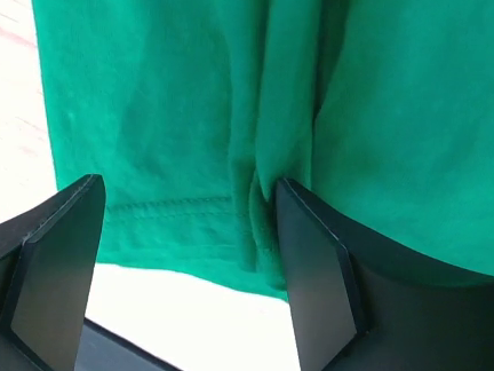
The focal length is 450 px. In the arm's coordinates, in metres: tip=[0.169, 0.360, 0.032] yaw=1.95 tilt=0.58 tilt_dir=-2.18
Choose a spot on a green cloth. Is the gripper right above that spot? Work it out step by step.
Green cloth: pixel (245, 28)
Going straight down, the gripper lands at: (203, 167)
Offset right in the picture ≈ 0.014 m
Offset up in the picture ≈ 0.051 m
Picture right, in the arm's axes = (cos(yaw), sin(yaw)) = (cos(1.95), sin(1.95)) = (-0.370, 0.929)
Picture up, in the arm's axes = (-sin(yaw), cos(yaw)) = (-0.929, -0.370)
Move = offset right × picture right + offset up × picture up = 0.014 × (-0.370, 0.929) + 0.051 × (-0.929, -0.370) = (-0.053, -0.006) m
Goal = tip + move = (0.169, 0.360) + (-0.053, -0.006) = (0.116, 0.354) m
Distance to move = √((-0.053)² + (-0.006)²) = 0.053 m
Lined up (within 0.02 m)? 0.053 ≥ 0.02, so no
